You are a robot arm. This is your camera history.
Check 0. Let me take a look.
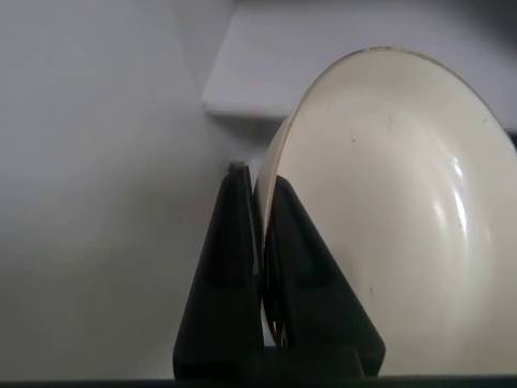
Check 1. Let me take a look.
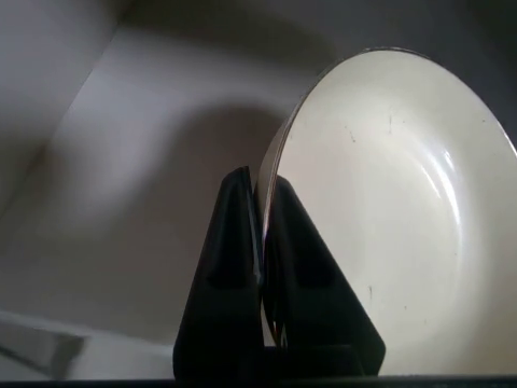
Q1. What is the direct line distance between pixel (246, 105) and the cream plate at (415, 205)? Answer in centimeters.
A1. roughly 12.3 cm

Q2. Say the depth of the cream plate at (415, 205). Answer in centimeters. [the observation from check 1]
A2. Around 15.7 cm.

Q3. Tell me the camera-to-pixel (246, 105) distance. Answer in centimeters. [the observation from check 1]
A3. The depth is 23.1 cm.

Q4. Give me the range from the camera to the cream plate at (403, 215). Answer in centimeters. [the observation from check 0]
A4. 16.2 cm.

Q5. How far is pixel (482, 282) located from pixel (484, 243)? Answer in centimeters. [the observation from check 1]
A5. Estimated: 1.6 cm.

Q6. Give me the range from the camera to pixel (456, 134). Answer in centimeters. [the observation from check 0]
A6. Pixel (456, 134) sits about 16.6 cm away.

